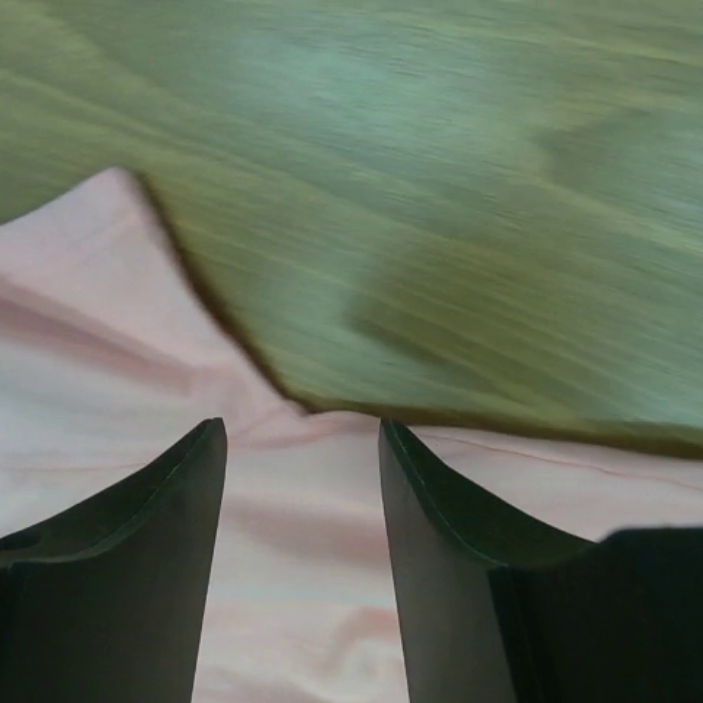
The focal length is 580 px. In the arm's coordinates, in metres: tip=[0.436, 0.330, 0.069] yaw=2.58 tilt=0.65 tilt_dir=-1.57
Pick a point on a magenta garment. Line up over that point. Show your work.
Magenta garment: pixel (57, 350)
Where the gripper would land: (358, 370)
Offset right in the image: about -0.125 m
Offset up in the image: about -0.006 m (as if seen from straight overhead; perspective puts the point's pixel above the landing spot)
Image right, in the arm's axes = (cos(yaw), sin(yaw)) = (cos(2.58), sin(2.58)) = (-0.846, 0.533)
Image up, in the arm's axes = (-sin(yaw), cos(yaw)) = (-0.533, -0.846)
Move = offset right * image right + offset up * image up = -0.125 * (-0.846, 0.533) + (-0.006) * (-0.533, -0.846) = (0.109, -0.062) m
Goal = tip + move = (0.436, 0.330) + (0.109, -0.062) = (0.545, 0.268) m
Distance to move = sqrt(0.109^2 + (-0.062)^2) = 0.125 m
Lined up before the move (within 0.02 m)? 0.125 >= 0.02, so no
